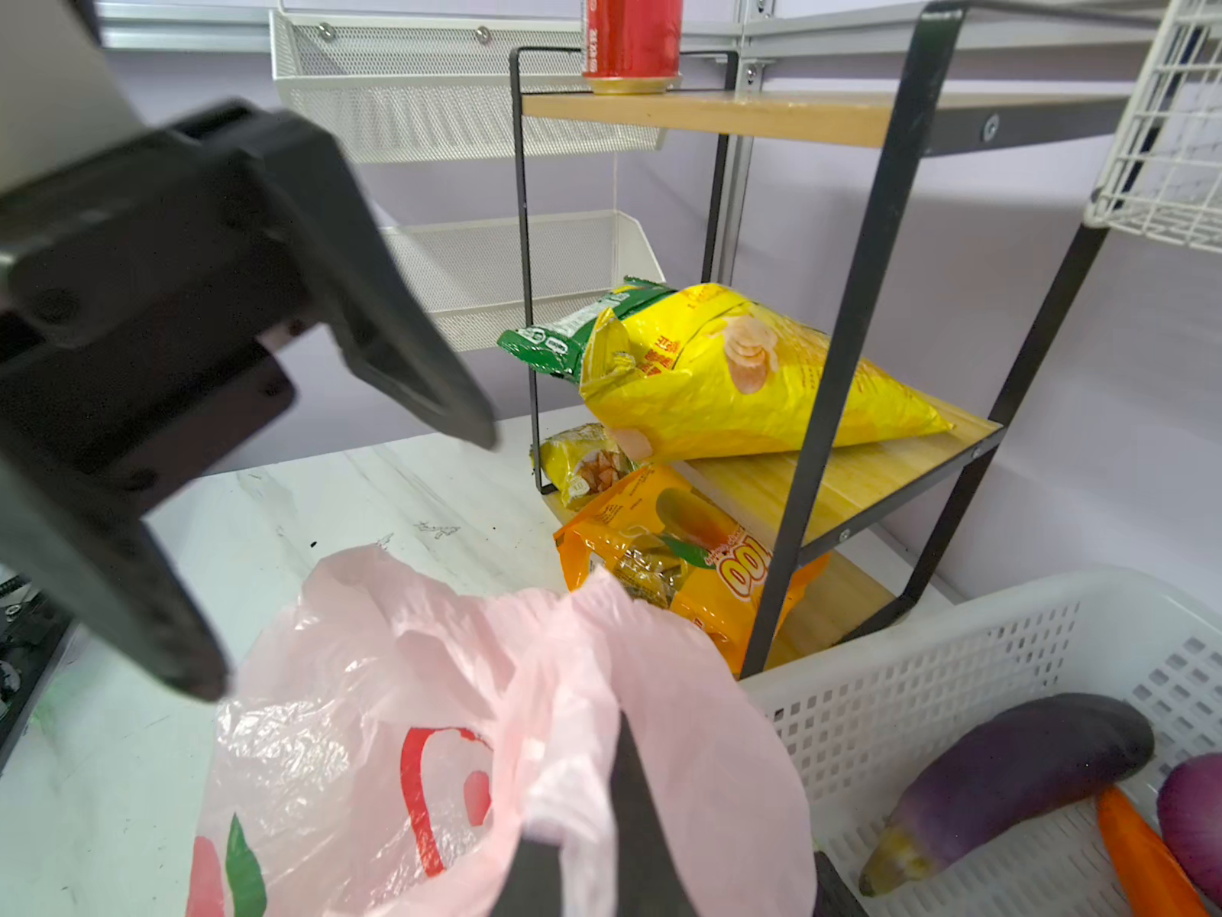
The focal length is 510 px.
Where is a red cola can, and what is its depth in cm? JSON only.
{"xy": [632, 39], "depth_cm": 31.5}
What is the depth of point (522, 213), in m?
0.391
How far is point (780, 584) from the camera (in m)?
0.259
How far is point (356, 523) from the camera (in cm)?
52.5
